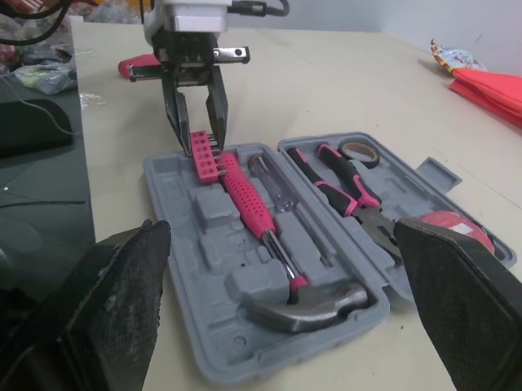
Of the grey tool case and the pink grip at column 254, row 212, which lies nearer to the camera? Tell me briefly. Looks like the grey tool case.
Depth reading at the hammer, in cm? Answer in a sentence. That's 18.3 cm.
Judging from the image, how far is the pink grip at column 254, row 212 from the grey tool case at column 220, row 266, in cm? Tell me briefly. About 5.1 cm, straight-line.
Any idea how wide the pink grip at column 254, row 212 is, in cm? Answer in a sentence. I'd estimate 2.1 cm.
